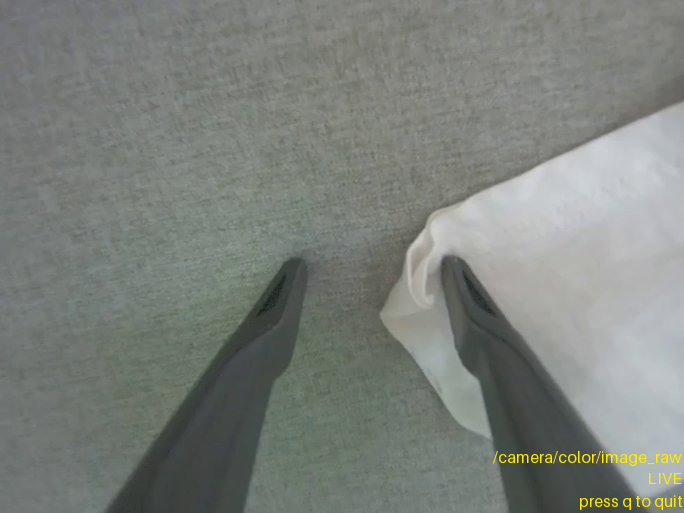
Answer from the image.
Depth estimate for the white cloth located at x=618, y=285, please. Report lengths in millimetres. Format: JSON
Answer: {"answer_mm": 93}
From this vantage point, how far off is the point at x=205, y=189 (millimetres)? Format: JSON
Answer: {"answer_mm": 92}
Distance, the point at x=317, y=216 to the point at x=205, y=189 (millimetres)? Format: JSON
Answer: {"answer_mm": 30}
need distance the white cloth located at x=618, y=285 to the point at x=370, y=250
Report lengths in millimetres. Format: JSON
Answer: {"answer_mm": 71}
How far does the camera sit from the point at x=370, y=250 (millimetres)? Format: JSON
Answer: {"answer_mm": 94}
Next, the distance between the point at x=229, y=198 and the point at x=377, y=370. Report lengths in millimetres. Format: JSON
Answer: {"answer_mm": 65}
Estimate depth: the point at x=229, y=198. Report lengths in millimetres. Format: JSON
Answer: {"answer_mm": 92}
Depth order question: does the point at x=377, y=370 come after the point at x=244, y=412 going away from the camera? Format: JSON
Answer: {"answer": true}
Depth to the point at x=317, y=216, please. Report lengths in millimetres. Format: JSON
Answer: {"answer_mm": 92}
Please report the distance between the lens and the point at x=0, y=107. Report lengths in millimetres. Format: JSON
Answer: {"answer_mm": 90}
